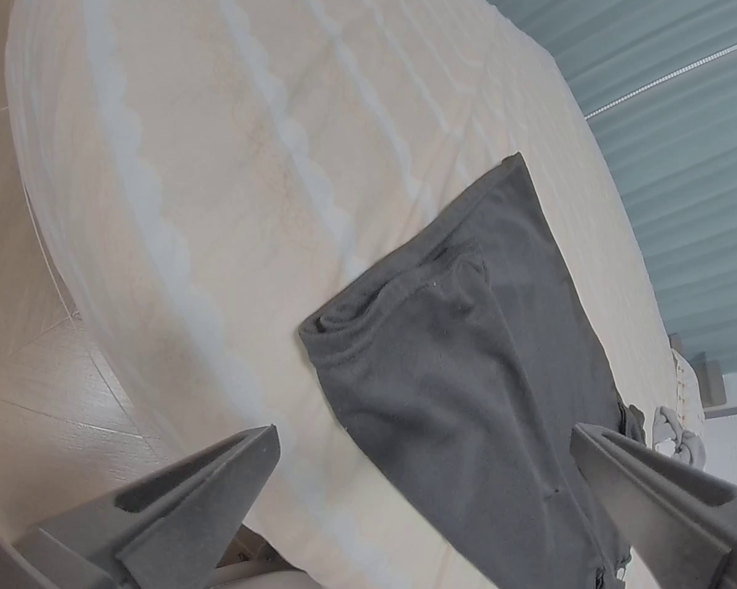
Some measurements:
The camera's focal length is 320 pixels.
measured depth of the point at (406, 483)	14.5 cm.
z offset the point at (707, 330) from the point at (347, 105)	100.8 cm.
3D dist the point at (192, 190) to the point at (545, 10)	181.0 cm.
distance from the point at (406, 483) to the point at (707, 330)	216.3 cm.
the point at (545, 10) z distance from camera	101.9 cm.
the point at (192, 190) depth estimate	12.0 cm.
